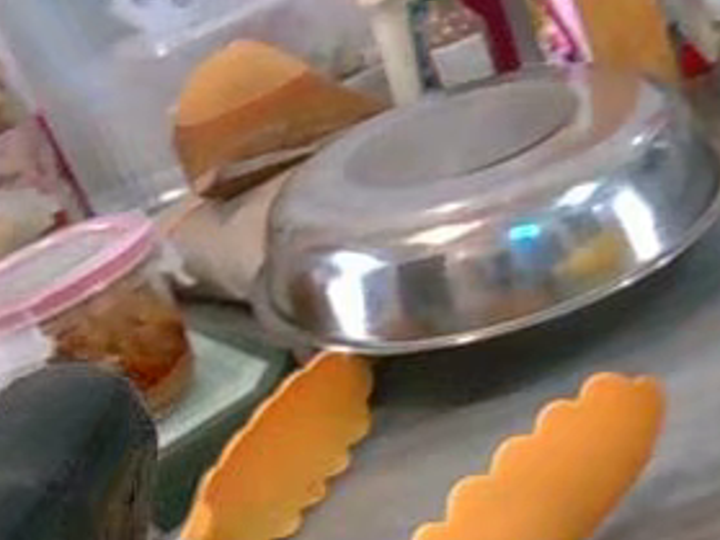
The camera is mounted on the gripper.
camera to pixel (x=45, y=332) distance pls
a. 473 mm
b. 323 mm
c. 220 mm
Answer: b.
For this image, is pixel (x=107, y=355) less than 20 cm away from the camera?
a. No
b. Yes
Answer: a.
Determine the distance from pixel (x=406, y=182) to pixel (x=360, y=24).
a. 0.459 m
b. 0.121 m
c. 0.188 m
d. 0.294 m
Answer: d.
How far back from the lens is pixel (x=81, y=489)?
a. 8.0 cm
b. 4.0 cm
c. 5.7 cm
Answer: a.
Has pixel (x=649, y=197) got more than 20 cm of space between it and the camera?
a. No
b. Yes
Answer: b.
